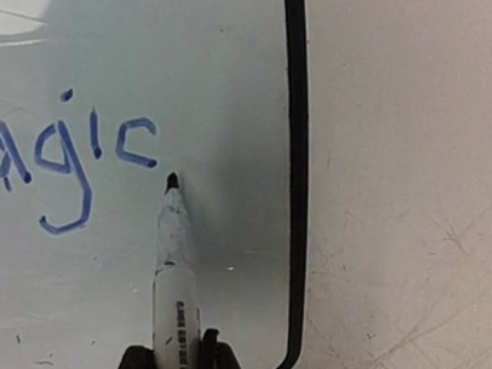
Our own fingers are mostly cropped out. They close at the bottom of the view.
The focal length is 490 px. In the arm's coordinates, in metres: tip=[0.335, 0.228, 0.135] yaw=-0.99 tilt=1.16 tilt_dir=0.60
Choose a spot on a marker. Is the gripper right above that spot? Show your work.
Marker: at (177, 331)
Spot straight below the gripper: (185, 366)
Offset right in the image ~ -0.001 m
Offset up in the image ~ 0.006 m
Image right, in the arm's axes = (cos(yaw), sin(yaw)) = (cos(-0.99), sin(-0.99)) = (0.549, -0.836)
Image up, in the arm's axes = (-sin(yaw), cos(yaw)) = (0.836, 0.549)
Move = offset right * image right + offset up * image up = -0.001 * (0.549, -0.836) + 0.006 * (0.836, 0.549) = (0.004, 0.004) m
New position = tip + move = (0.335, 0.228) + (0.004, 0.004) = (0.339, 0.232) m
Distance to move = sqrt(0.004**2 + 0.004**2) = 0.006 m
Lined up (within 0.02 m)? 0.006 < 0.02, so yes
